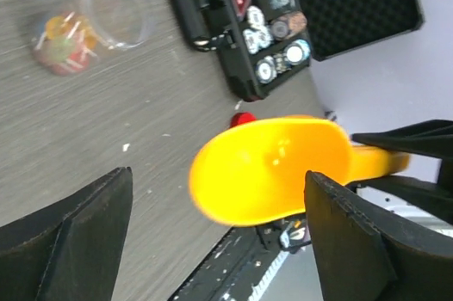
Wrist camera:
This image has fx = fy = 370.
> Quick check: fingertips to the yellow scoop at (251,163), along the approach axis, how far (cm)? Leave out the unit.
4.1
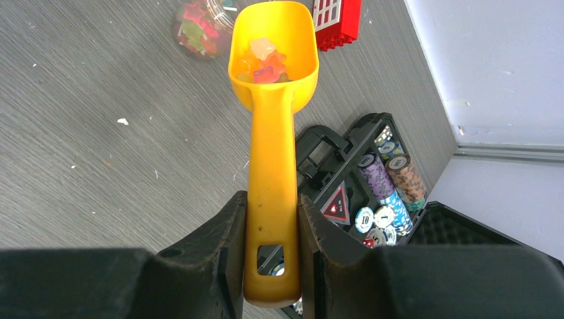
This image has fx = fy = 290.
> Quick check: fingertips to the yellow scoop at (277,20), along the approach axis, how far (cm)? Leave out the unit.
15.0
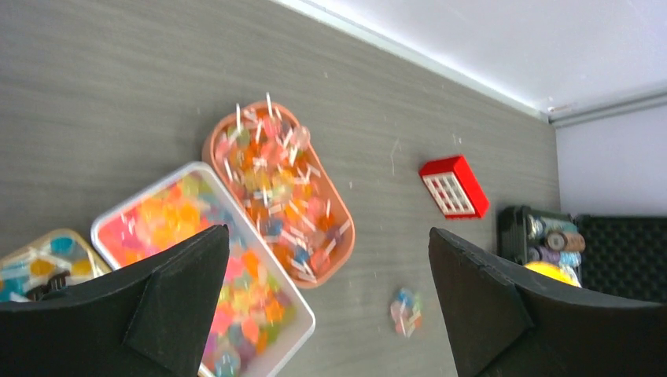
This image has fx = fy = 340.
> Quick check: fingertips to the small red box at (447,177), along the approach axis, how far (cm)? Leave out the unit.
24.6
